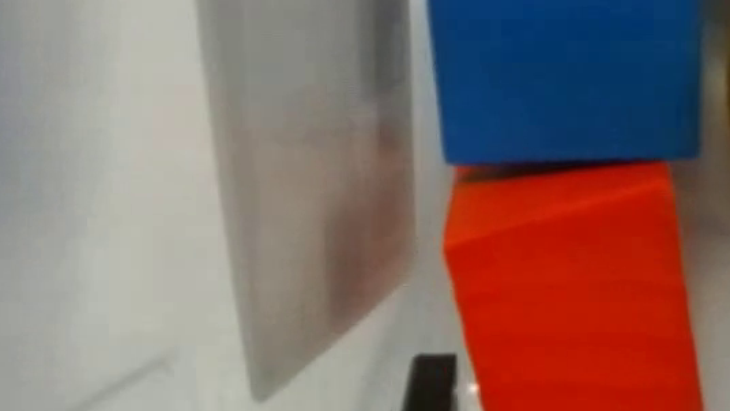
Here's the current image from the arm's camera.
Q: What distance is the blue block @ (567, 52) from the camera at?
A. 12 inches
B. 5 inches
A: B.
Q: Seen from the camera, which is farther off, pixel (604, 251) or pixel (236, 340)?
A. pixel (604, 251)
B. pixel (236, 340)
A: B.
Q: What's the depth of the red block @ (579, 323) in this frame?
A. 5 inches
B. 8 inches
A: A.
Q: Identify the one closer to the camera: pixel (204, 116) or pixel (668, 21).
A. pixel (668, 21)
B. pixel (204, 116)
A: A.
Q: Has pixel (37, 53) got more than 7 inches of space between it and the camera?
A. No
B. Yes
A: B.
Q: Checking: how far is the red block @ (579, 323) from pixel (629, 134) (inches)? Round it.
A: 1 inch
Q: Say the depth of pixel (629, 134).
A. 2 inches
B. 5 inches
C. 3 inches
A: B.
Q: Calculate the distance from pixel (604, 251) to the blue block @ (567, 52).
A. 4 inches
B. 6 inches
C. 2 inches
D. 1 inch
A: D.
